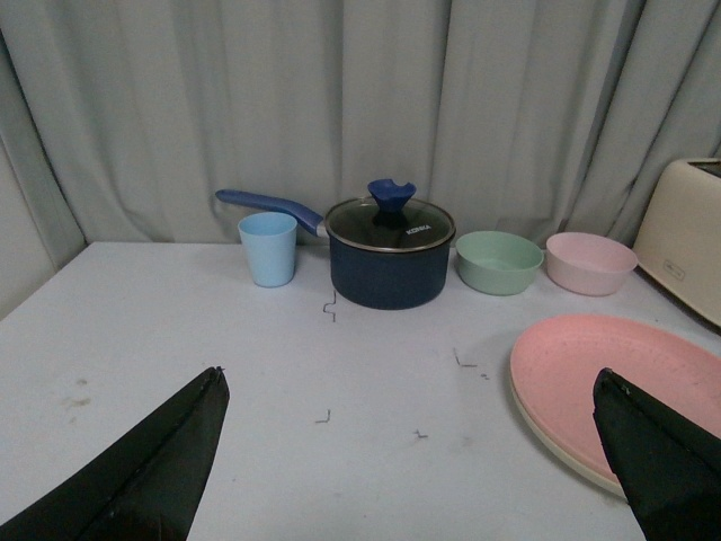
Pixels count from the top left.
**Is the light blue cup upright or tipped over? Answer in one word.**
Upright

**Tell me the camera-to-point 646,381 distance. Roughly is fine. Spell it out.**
Forty-five centimetres.

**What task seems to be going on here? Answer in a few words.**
Handling kitchenware on a table

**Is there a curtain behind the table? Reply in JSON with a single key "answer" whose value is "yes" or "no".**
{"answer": "yes"}

